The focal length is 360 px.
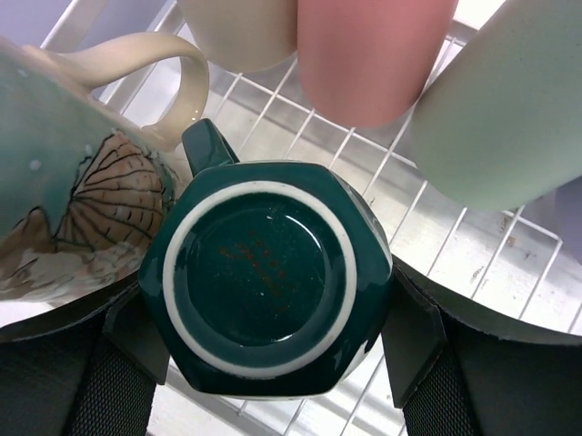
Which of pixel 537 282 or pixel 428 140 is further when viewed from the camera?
pixel 537 282

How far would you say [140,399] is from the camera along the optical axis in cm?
10.9

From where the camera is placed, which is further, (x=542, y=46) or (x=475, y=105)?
(x=475, y=105)

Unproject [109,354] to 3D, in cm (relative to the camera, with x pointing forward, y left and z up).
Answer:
(9.3, 4.9, -3.5)

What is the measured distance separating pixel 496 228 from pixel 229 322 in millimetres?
212

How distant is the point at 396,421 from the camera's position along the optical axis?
22.6 cm

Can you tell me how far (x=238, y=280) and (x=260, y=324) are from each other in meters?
0.01

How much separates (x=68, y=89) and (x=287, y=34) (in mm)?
125

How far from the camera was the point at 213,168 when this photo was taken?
3.84 inches

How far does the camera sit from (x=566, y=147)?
0.408ft

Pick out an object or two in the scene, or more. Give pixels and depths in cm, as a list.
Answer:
- cream shell-print mug [73, 182]: 9.7 cm
- beige cup [241, 32]: 18.3 cm
- dark green hexagonal ceramic mug [264, 282]: 9.6 cm

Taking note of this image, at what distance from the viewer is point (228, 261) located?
96mm

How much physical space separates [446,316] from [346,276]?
0.082 feet

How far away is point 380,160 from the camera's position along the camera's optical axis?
25.1cm

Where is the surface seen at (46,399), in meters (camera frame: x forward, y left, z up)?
(0.071, 0.050, -0.036)

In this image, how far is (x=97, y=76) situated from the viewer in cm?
12.1

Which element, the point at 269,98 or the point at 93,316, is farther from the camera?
the point at 269,98

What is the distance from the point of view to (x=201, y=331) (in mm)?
93
